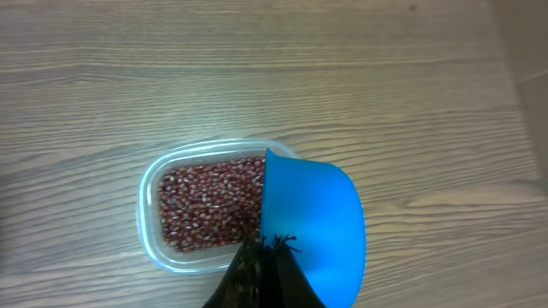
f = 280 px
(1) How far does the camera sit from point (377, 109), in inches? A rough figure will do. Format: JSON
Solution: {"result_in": 16}
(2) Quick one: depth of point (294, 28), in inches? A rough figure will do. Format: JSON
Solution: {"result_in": 15}
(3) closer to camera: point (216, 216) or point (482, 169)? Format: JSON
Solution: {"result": "point (216, 216)"}
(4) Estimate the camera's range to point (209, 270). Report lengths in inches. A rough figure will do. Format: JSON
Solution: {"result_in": 10}
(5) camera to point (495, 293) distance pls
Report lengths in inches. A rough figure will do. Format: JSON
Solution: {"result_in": 15}
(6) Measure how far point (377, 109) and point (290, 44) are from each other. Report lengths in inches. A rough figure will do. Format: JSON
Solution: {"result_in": 6}
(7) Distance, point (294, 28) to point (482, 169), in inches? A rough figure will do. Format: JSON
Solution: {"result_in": 14}
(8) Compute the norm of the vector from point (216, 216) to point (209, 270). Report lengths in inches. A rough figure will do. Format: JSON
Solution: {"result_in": 2}
